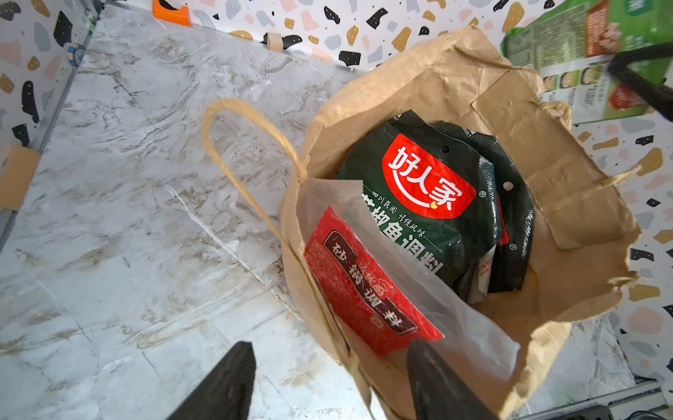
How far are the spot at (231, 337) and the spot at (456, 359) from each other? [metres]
Somewhere around 0.288 metres.
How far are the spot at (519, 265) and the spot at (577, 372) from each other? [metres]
Somewhere around 0.498 metres.
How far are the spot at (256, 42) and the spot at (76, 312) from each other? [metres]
Somewhere around 0.529 metres.
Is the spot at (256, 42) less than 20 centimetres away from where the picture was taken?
No.
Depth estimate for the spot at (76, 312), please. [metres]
The camera is 0.275 metres from the spot at (76, 312).
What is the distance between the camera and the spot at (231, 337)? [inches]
It's roughly 12.4 inches from the lens.
